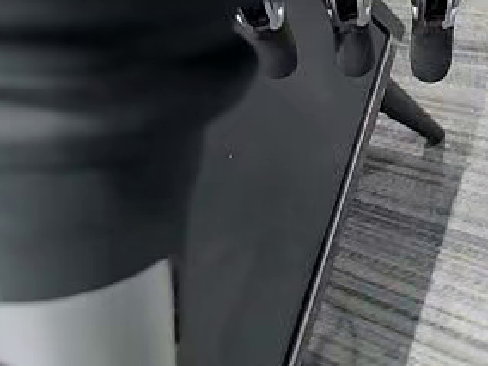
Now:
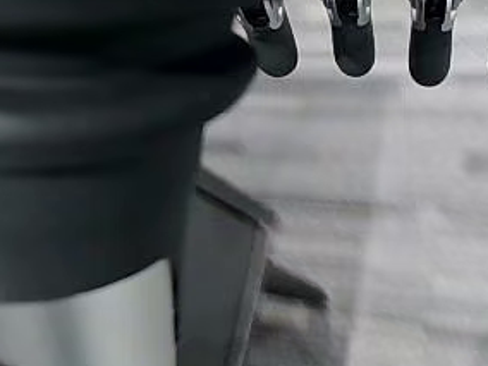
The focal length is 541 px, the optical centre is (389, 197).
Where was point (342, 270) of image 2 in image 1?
[462, 111]
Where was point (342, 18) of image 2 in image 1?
on the gripper
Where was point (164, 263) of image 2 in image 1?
on the gripper
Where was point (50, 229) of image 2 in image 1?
on the gripper
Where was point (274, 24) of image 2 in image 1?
on the gripper
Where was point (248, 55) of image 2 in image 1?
on the gripper
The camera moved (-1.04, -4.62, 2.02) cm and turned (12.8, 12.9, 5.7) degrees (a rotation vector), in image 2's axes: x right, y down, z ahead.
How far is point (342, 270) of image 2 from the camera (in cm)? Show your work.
Same point in image 1: (462, 111)
Lens distortion: small
With the camera's turn undone = (462, 111) rotated by (-12.8, -12.9, -5.7) degrees = (336, 232)
Parallax in y = 232 - 270 = -38 px
Pixels from centre = 232 - 197 = 35 px
Depth = (focal length * move down - pixels from centre * move ahead) / parallax = (541 * (-4.62) - 35 * 2.02) / (-38) = (-2499.42 - 70.7) / (-38) = -2570.12 / (-38) = 67.6 cm
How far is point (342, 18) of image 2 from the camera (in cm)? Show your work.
Same point in image 1: it moves with the camera, so can't triangulate
Estimated depth ~ 16.6 cm
